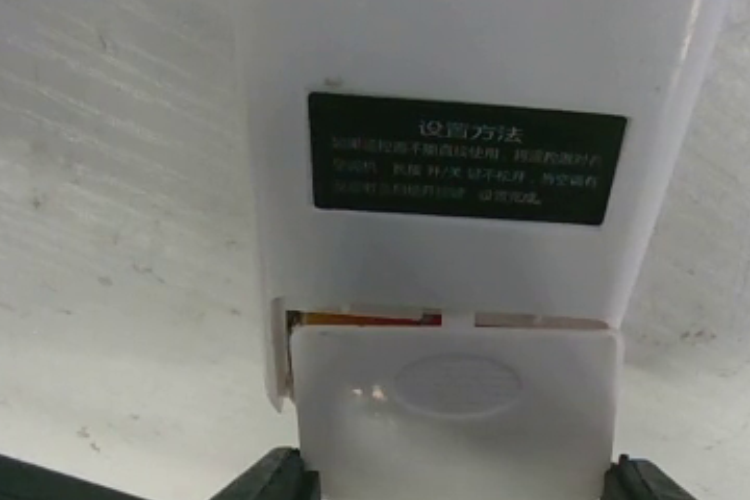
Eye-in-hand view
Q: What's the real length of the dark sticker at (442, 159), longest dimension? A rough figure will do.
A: 0.04 m
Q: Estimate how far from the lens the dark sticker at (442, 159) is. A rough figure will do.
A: 0.11 m
